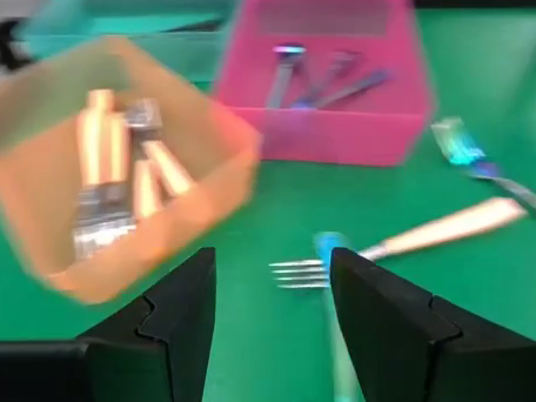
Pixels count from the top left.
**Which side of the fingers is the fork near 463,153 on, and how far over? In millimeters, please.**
199 millimeters to the right

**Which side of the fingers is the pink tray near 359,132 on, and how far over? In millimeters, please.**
92 millimeters to the right

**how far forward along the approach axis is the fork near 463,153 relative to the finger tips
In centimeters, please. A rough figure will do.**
roughly 25 centimeters

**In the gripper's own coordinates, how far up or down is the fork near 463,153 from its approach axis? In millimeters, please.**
25 millimeters down

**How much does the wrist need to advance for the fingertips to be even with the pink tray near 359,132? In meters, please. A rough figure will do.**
roughly 0.23 meters

